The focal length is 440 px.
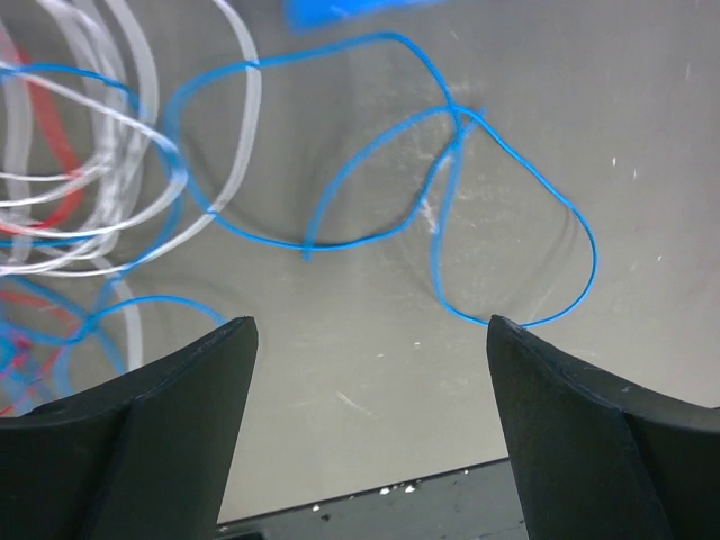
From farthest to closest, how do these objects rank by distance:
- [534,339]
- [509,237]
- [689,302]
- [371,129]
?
1. [689,302]
2. [509,237]
3. [371,129]
4. [534,339]

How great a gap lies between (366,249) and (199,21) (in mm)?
118

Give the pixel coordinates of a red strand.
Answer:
[56,145]

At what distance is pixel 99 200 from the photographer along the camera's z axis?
18.4 centimetres

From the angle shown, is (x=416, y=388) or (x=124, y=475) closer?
(x=124, y=475)

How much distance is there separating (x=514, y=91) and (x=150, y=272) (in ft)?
0.620

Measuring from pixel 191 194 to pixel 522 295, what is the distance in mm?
181

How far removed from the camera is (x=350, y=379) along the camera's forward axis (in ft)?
0.805

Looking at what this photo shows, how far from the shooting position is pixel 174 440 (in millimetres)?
89

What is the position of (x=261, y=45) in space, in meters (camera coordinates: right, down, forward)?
(-0.042, -0.091, 0.176)

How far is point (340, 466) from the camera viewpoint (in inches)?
10.52

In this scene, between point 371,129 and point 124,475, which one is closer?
point 124,475

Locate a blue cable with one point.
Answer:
(349,244)

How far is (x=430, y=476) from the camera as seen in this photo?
11.25 inches

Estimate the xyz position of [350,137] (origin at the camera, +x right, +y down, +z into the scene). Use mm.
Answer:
(-7, -60, 197)

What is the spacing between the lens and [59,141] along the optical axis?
6.81 inches

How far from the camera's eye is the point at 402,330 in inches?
9.46

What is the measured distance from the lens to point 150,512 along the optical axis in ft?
0.261

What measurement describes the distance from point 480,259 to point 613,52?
4.60 inches
